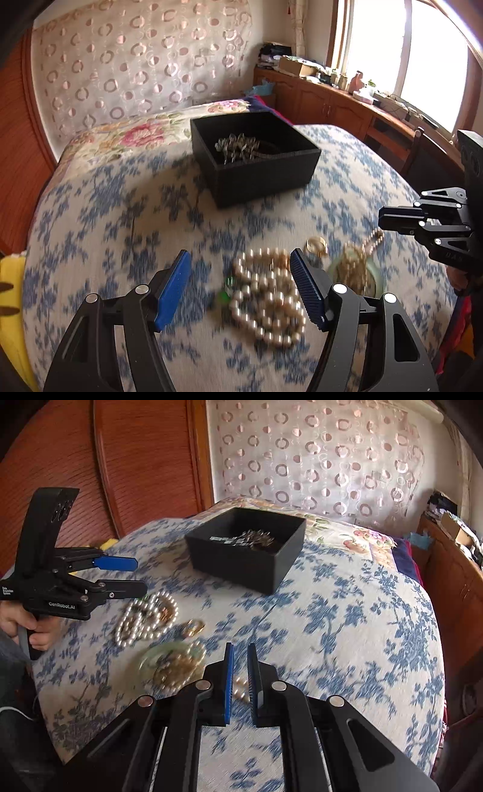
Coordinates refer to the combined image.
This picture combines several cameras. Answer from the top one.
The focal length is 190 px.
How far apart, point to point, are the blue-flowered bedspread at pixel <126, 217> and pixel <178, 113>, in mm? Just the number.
1165

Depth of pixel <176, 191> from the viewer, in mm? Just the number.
216

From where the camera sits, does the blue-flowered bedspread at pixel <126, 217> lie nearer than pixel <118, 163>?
yep

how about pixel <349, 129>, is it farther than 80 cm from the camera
yep

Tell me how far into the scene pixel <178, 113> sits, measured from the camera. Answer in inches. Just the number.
43.7

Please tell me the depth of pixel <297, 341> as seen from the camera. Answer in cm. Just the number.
11.3

